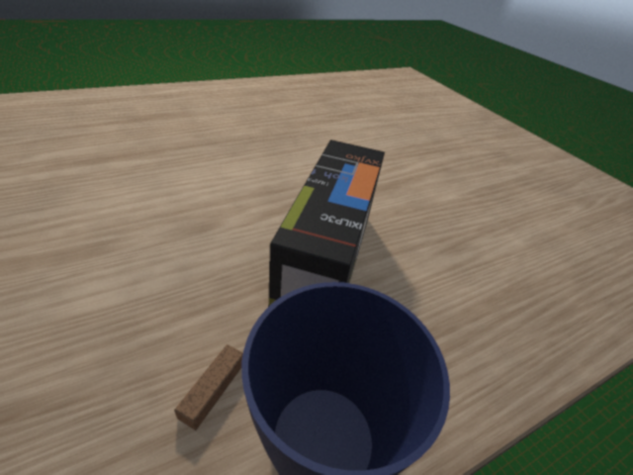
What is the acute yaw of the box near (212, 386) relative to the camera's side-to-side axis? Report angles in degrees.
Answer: Around 63 degrees.
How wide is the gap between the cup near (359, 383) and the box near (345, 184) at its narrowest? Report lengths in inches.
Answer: Around 1.1 in.
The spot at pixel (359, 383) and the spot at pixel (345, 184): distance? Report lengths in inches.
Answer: Around 5.8 in.
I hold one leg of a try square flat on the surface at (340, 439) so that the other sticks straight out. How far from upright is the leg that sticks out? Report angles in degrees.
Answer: Around 0 degrees.
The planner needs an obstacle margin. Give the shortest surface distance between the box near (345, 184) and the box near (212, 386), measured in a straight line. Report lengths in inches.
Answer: Around 1.6 in.
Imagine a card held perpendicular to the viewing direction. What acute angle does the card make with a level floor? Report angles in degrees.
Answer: Around 49 degrees.
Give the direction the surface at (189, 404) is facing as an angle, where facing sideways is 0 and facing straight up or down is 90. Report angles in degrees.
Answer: Around 90 degrees.
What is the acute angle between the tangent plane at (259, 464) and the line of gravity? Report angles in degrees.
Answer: Around 90 degrees.
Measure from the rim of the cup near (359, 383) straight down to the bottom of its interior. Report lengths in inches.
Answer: Around 3.5 in.
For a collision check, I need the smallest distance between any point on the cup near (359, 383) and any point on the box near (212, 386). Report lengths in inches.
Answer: Around 1.4 in.
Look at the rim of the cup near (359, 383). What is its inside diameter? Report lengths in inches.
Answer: Around 3.4 in.
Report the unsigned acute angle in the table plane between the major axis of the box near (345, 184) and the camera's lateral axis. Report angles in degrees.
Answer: Around 74 degrees.
